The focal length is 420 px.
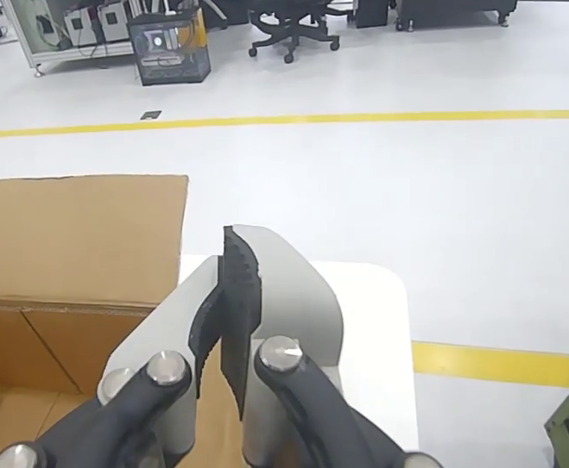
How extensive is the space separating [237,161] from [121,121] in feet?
3.132

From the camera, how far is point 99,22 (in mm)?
3059

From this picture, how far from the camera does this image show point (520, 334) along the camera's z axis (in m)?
1.221

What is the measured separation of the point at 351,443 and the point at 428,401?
1140mm

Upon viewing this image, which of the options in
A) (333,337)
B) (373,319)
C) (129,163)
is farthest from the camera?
(129,163)

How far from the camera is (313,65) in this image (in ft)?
9.598

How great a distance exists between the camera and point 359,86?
2.610 m

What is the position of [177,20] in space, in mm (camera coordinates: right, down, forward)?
(-702, -1389, 2676)

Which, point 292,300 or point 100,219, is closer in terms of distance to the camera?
point 292,300

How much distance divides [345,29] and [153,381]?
3.807 meters

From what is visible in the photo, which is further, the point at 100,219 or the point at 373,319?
the point at 373,319

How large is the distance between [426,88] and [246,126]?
3.545ft

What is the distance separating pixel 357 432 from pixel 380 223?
159.2 centimetres

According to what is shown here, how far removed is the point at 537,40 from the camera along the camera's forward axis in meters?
2.989

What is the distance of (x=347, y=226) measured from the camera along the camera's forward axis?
1.630 meters

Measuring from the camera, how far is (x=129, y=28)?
270.2 cm

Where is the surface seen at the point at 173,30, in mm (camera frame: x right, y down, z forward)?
(-739, -1337, 2704)

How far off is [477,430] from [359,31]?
10.358 ft

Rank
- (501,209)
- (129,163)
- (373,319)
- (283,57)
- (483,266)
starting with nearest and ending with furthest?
1. (373,319)
2. (483,266)
3. (501,209)
4. (129,163)
5. (283,57)

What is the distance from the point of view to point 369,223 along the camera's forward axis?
1.631 m

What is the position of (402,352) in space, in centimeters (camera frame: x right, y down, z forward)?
(13.0, 13.4, 46.9)

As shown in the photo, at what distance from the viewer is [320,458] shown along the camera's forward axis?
6.9cm

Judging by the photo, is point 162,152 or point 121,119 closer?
point 162,152
